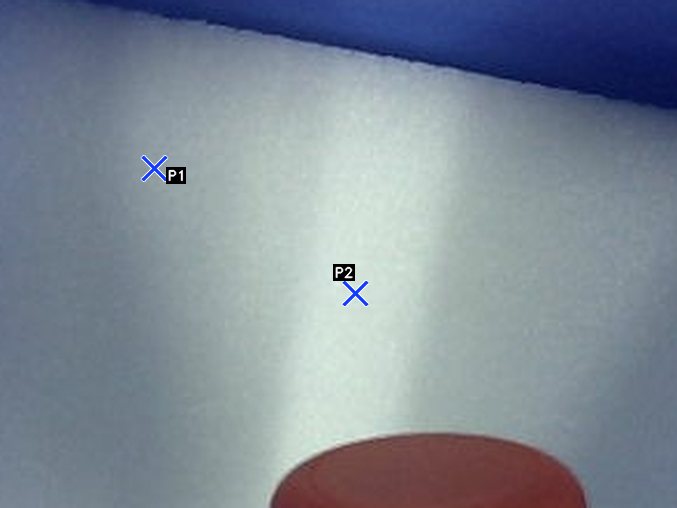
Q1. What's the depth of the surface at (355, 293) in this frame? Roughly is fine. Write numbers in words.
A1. Two hundred thirteen millimetres.

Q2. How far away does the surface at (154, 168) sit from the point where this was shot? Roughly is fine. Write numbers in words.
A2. Two hundred eleven millimetres.

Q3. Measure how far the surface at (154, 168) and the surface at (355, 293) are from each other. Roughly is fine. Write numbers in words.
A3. Forty-six millimetres.

